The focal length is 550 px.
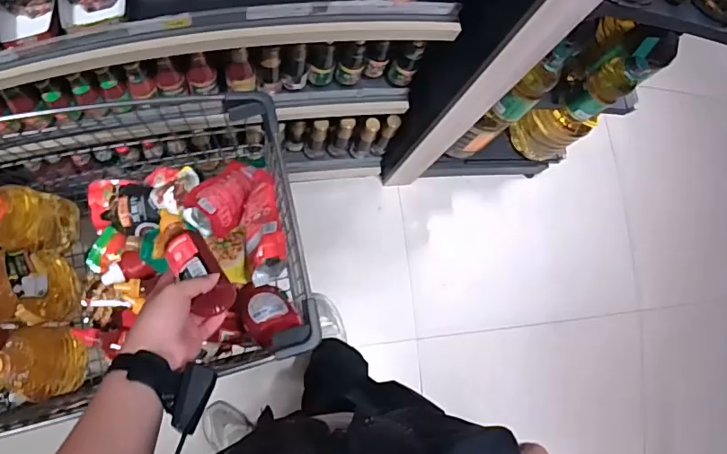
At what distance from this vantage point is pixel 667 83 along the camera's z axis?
1.94 metres

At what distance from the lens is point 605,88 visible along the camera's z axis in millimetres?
990

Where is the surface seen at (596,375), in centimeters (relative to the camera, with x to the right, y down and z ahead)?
(78.3, 45.2, 166.3)

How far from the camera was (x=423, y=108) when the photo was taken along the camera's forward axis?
1158 millimetres

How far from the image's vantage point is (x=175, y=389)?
0.50 meters

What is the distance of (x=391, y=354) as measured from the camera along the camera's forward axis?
1564mm

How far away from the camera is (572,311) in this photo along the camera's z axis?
5.412ft

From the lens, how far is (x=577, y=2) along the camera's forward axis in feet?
2.21

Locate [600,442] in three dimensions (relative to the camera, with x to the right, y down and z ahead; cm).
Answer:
(80.4, 66.1, 159.6)

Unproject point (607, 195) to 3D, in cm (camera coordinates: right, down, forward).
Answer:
(85.0, -13.5, 179.0)

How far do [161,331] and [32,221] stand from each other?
45.1cm

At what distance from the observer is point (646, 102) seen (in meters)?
1.91

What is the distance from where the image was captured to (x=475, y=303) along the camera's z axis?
1.60m
